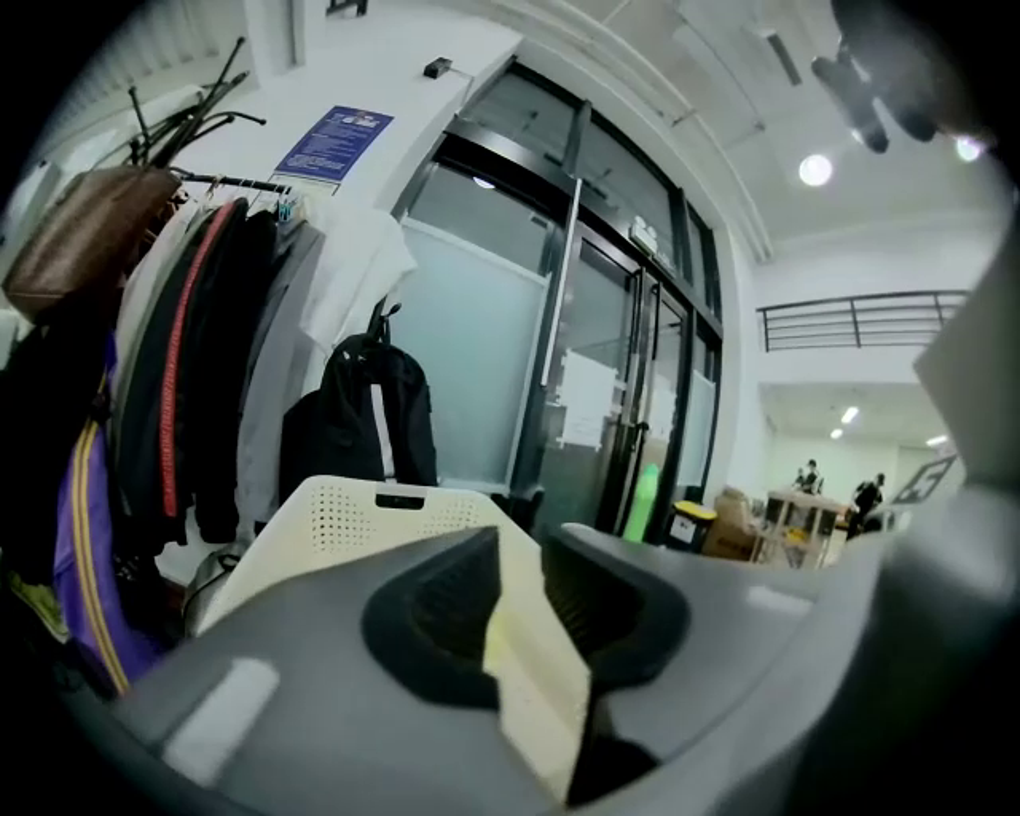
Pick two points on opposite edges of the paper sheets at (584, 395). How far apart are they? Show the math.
Real size ≈ 55.2 cm
Opposite edges: (578, 444), (590, 359)
Size in the image = √((590 − 578)² + (444 − 359)²) = 86 px
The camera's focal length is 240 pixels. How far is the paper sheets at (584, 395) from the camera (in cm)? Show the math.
Depth = focal length × real size / size in the image = 240 × 55.2 / 86 = 154.0 cm
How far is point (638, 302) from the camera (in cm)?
166.8
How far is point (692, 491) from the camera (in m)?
2.481
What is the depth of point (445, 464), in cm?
114.3
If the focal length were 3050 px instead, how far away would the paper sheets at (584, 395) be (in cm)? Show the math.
Depth = focal length × real size / size in the image = 3050 × 55.2 / 86 = 1957.7 cm
